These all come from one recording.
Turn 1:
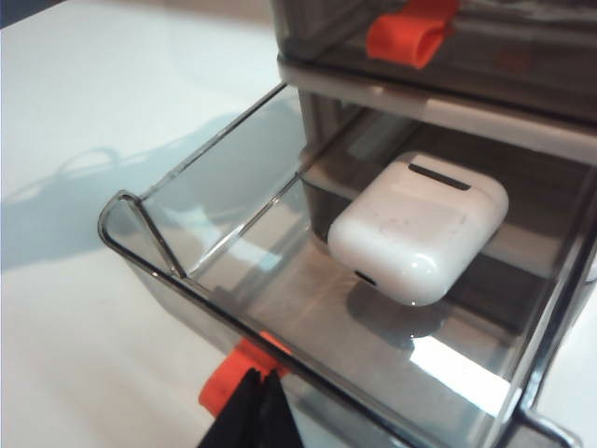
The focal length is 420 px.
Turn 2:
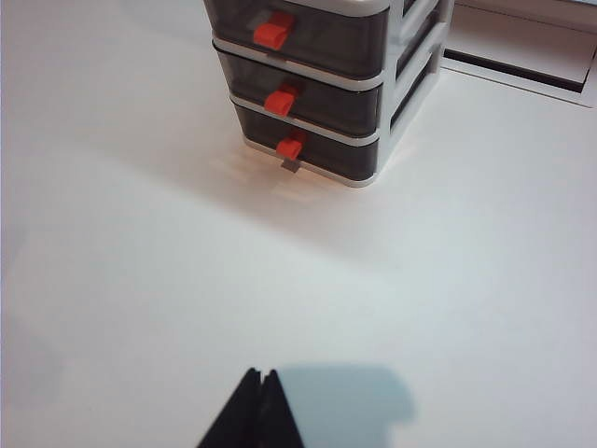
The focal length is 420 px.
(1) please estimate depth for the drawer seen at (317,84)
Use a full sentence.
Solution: From the viewpoint of this photo, the drawer seen at (317,84) is 28.1 cm away.
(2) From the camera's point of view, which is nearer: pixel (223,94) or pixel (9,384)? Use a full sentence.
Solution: Between pixel (223,94) and pixel (9,384), the one closer to the camera is pixel (9,384).
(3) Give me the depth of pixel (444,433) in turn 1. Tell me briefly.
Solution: The scene depth at pixel (444,433) in turn 1 is 16.2 cm.
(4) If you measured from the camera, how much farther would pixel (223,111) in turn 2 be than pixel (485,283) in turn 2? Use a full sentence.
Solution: Taking pixel (485,283) in turn 2 as the reference, pixel (223,111) in turn 2 is farther away by 11.9 cm.
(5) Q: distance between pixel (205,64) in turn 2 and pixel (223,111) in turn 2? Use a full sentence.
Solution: The distance separating pixel (205,64) in turn 2 and pixel (223,111) in turn 2 is roughly 7.9 cm.
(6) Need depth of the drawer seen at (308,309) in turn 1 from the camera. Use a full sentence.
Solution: In camera coordinates, the drawer seen at (308,309) in turn 1 has a depth of 20.9 cm.
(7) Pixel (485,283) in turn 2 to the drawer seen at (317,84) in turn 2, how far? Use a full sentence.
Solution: The estimated distance from the drawer seen at (317,84) in turn 2 to pixel (485,283) in turn 2 is 17.7 cm.
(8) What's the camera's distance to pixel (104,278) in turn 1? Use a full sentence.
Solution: The z-distance from the camera to pixel (104,278) in turn 1 is 24.5 cm.
